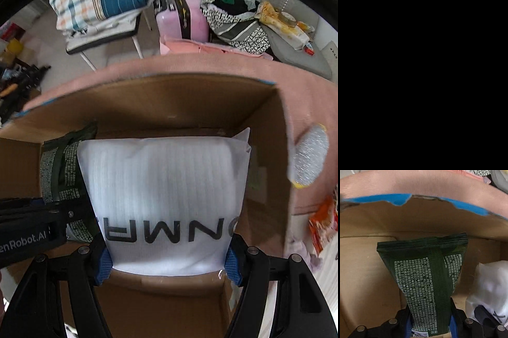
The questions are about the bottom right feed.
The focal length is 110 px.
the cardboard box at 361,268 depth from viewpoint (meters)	0.146
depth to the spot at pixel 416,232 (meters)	0.156
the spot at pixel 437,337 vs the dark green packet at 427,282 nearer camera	dark green packet at 427,282
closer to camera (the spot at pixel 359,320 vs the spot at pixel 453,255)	spot at pixel 453,255
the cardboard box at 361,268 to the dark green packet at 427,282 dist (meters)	0.115
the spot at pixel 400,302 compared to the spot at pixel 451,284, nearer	spot at pixel 451,284
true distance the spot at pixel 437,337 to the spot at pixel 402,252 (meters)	0.223
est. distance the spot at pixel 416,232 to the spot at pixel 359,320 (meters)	0.193
